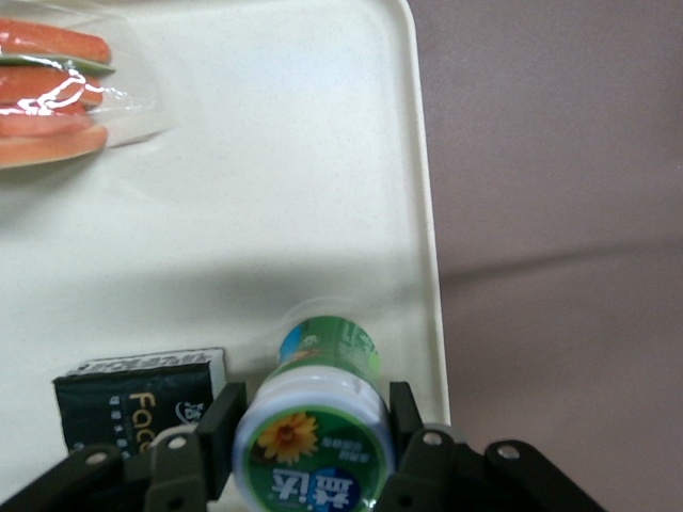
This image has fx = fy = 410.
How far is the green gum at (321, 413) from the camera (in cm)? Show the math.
True span ~ 4.6 cm
Endpoints: (245, 413), (386, 413)
Span in pixels = 386 - 245 = 141 px
Depth = focal length * true span / span in pixels = 410 * 4.6 / 141 = 13.4 cm
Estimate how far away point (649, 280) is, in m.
0.214
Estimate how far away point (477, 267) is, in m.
0.212
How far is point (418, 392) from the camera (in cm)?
21.7
